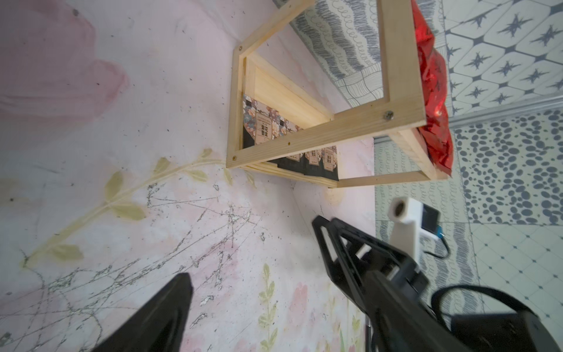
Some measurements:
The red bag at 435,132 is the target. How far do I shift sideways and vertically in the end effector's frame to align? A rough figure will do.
You'd move 18 cm to the right and 2 cm up.
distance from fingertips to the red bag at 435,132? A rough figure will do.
That's about 24 cm.
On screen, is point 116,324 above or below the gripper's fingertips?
Point 116,324 appears below the gripper's fingertips in the image.
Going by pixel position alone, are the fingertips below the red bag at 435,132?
Yes.
